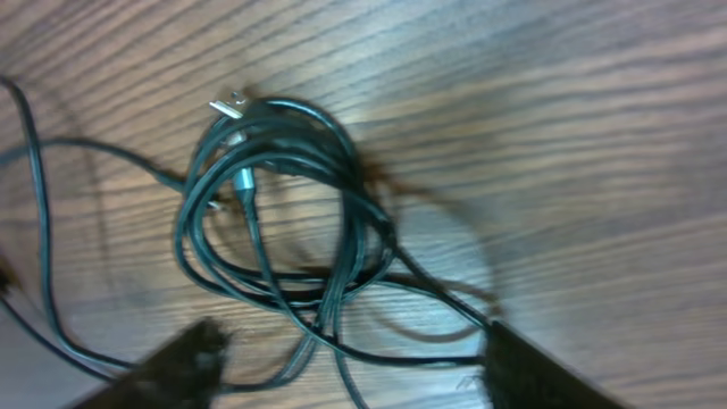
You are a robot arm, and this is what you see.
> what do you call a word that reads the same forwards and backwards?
It's called a palindrome, like "level".
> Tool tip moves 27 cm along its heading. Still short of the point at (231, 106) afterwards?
no
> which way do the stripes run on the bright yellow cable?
The cable isn't bright yellow or striped, it's plain and dark.
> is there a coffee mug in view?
No, no mug.
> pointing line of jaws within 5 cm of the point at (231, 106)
no
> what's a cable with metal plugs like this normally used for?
Connecting devices for power or signals.
